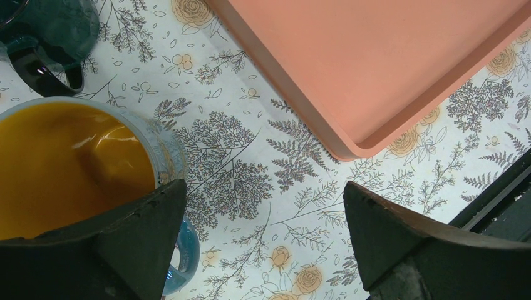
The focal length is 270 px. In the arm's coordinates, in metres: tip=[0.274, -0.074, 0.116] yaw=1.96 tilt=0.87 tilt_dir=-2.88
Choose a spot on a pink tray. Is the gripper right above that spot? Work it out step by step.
Pink tray: at (364, 60)
Where the gripper would land: (247, 171)
Gap right in the picture ≈ 0.107 m
Gap up in the picture ≈ 0.103 m
Picture right, in the arm's axes = (cos(yaw), sin(yaw)) = (cos(1.96), sin(1.96)) = (-0.379, 0.925)
Picture up, in the arm's axes = (-sin(yaw), cos(yaw)) = (-0.925, -0.379)
Move = gap right · picture right + gap up · picture up = 0.107 · (-0.379, 0.925) + 0.103 · (-0.925, -0.379) = (-0.136, 0.060) m
Target = tip + move = (0.274, -0.074) + (-0.136, 0.060) = (0.138, -0.014) m
Length of the move = √((-0.136)² + 0.060²) = 0.149 m
Lined up (within 0.02 m)? 0.149 ≥ 0.02, so no
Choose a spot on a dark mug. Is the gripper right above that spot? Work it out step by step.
Dark mug: at (49, 27)
Where the gripper would land: (247, 171)
Gap right in the picture ≈ -0.132 m
Gap up in the picture ≈ 0.099 m
Picture right, in the arm's axes = (cos(yaw), sin(yaw)) = (cos(1.96), sin(1.96)) = (-0.379, 0.925)
Picture up, in the arm's axes = (-sin(yaw), cos(yaw)) = (-0.925, -0.379)
Move = gap right · picture right + gap up · picture up = -0.132 · (-0.379, 0.925) + 0.099 · (-0.925, -0.379) = (-0.042, -0.160) m
Target = tip + move = (0.274, -0.074) + (-0.042, -0.160) = (0.232, -0.234) m
Length of the move = √((-0.042)² + (-0.160)²) = 0.165 m
Lined up (within 0.02 m)? 0.165 ≥ 0.02, so no
